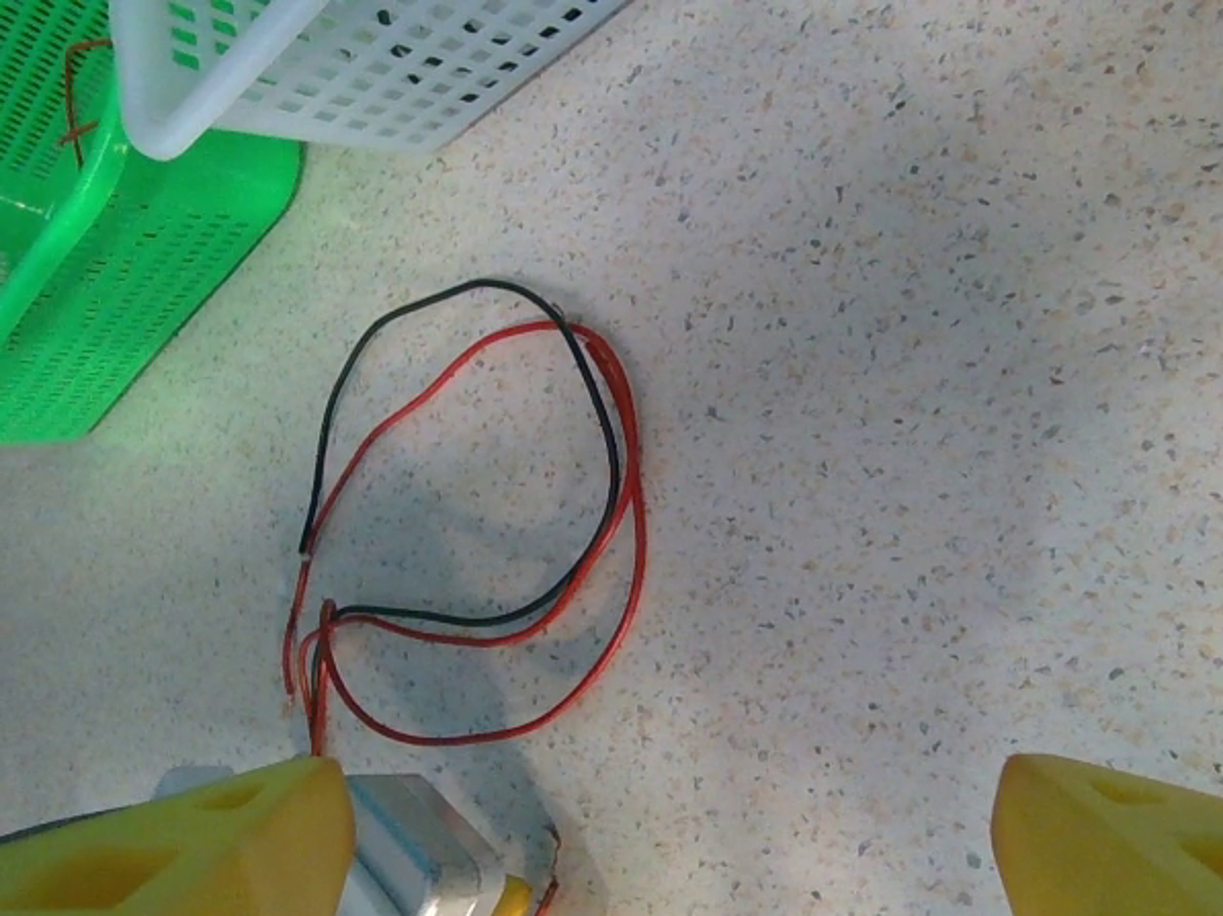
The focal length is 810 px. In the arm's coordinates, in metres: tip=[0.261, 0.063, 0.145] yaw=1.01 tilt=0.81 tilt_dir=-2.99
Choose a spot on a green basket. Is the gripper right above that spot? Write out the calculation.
Green basket: at (119, 244)
Where the gripper would land: (973, 687)
Gap right in the image ≈ -0.348 m
Gap up in the image ≈ 0.188 m
Image right, in the arm's axes = (cos(yaw), sin(yaw)) = (cos(1.01), sin(1.01)) = (0.532, 0.847)
Image up, in the arm's axes = (-sin(yaw), cos(yaw)) = (-0.847, 0.532)
Move = gap right × image right + gap up × image up = -0.348 × (0.532, 0.847) + 0.188 × (-0.847, 0.532) = (-0.344, -0.195) m
Target = tip + move = (0.261, 0.063) + (-0.344, -0.195) = (-0.083, -0.132) m
Distance to move = √((-0.344)² + (-0.195)²) = 0.395 m
Lined up (within 0.02 m)? 0.395 ≥ 0.02, so no
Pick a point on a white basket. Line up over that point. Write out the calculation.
White basket: at (357, 72)
Where the gripper would land: (973, 687)
Gap right in the image ≈ -0.162 m
Gap up in the image ≈ 0.194 m
Image right, in the arm's axes = (cos(yaw), sin(yaw)) = (cos(1.01), sin(1.01)) = (0.532, 0.847)
Image up, in the arm's axes = (-sin(yaw), cos(yaw)) = (-0.847, 0.532)
Move = gap right × image right + gap up × image up = -0.162 × (0.532, 0.847) + 0.194 × (-0.847, 0.532) = (-0.251, -0.034) m
Target = tip + move = (0.261, 0.063) + (-0.251, -0.034) = (0.010, 0.029) m
Distance to move = √((-0.251)² + (-0.034)²) = 0.253 m
Lined up before the move (within 0.02 m)? 0.253 ≥ 0.02, so no
